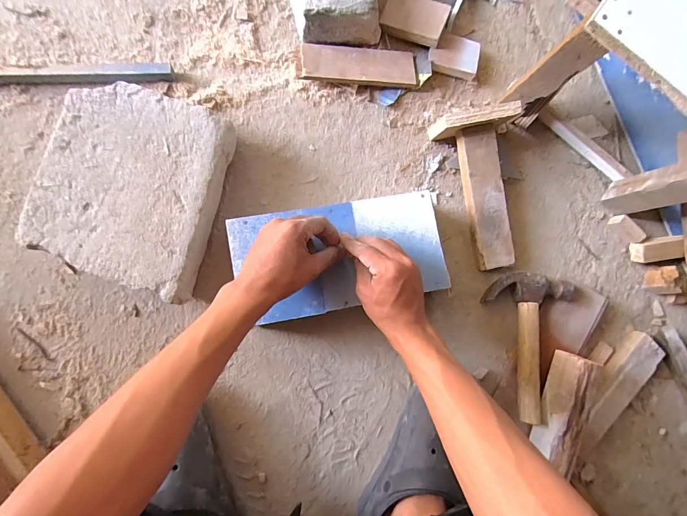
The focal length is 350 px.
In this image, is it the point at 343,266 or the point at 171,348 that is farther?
the point at 343,266

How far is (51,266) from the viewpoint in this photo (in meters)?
0.486

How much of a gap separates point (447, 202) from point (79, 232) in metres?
0.505

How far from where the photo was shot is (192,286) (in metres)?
0.488

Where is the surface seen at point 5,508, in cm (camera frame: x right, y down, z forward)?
(-19.9, 14.7, 20.6)

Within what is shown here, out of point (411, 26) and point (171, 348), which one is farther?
point (411, 26)

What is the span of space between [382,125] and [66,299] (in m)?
0.523

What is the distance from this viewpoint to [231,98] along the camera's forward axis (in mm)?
524

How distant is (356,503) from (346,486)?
0.028 metres

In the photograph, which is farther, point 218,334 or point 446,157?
point 446,157

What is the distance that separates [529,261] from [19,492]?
0.622 metres

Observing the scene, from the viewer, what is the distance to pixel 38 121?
494mm

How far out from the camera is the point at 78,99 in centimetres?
43.4

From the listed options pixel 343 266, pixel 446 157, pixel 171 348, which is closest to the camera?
pixel 171 348

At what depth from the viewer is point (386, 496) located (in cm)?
45.5

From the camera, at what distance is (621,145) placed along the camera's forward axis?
0.582 meters

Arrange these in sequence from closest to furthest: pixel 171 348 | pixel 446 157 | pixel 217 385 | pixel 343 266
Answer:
1. pixel 171 348
2. pixel 343 266
3. pixel 217 385
4. pixel 446 157

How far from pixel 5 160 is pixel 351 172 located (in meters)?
0.487

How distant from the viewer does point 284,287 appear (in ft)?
1.203

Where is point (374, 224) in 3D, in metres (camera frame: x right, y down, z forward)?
(0.041, -0.045, 0.464)

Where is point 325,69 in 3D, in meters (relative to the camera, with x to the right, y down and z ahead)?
(-0.027, -0.279, 0.520)

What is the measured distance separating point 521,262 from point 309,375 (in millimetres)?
379

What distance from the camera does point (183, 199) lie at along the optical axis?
0.442 meters
